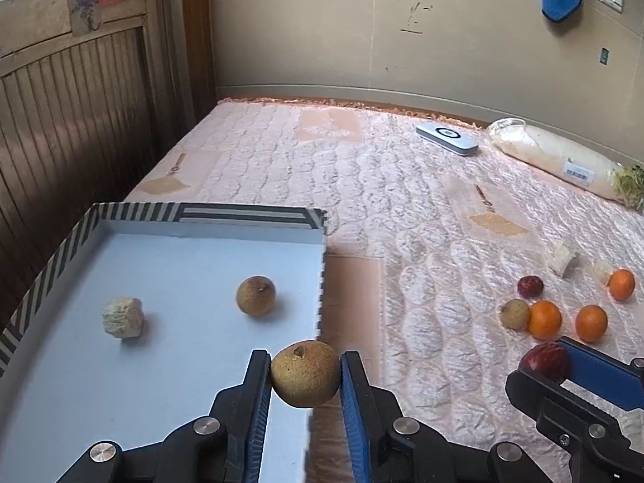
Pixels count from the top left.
If the goal is to get the tray near (57,388) nearer the photo's vertical midline, should I tap its left or right side? left
Would shoving the tray near (57,388) leftward bring it closer to the middle of the picture? no
